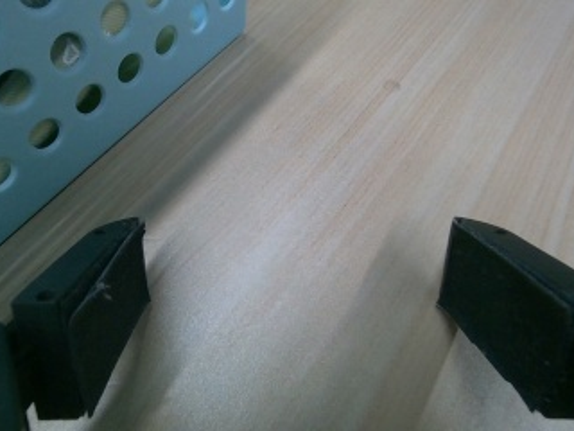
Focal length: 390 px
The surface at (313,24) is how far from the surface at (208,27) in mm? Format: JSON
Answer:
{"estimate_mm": 50}
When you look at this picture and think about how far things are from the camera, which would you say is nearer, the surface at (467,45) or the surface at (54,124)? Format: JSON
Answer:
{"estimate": "surface at (54,124)"}
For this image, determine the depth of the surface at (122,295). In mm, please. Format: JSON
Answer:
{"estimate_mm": 74}
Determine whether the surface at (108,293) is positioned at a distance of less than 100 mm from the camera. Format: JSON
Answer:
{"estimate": true}
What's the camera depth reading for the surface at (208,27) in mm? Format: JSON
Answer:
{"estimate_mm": 128}
